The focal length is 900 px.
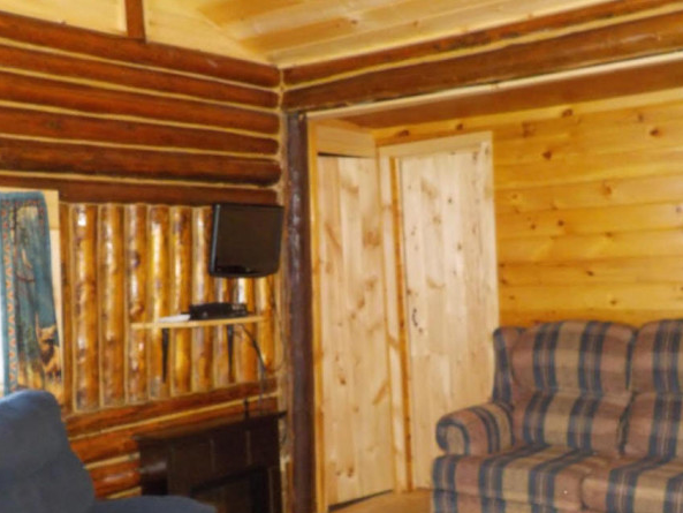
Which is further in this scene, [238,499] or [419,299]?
[419,299]

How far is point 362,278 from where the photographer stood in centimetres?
544

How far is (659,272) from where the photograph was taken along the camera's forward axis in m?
4.49

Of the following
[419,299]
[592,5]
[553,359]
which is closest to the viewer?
[592,5]

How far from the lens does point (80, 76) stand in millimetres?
3930

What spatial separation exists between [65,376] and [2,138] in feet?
3.34

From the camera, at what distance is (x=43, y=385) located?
3755 millimetres

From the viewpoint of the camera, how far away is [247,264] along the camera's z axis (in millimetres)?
4489

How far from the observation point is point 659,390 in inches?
162

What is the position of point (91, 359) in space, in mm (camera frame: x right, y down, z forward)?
(-1090, 448, 3984)

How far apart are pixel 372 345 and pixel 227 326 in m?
1.22

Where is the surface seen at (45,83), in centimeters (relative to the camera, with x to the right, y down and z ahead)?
(-122, -71, 380)

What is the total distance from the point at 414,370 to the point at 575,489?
6.21 feet

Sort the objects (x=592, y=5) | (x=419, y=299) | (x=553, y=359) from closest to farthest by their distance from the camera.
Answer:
1. (x=592, y=5)
2. (x=553, y=359)
3. (x=419, y=299)

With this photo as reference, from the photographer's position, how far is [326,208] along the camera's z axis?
5.25 m

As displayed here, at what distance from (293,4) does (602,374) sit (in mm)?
2265

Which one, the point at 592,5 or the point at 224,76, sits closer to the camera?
the point at 592,5

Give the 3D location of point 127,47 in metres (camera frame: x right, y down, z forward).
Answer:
(-0.95, -0.93, 4.09)

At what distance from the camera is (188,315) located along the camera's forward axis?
4141 millimetres

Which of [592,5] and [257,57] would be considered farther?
[257,57]

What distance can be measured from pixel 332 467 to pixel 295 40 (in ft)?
7.82

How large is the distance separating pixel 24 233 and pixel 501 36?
2.18 metres

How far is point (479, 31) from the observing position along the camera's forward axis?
4.05m
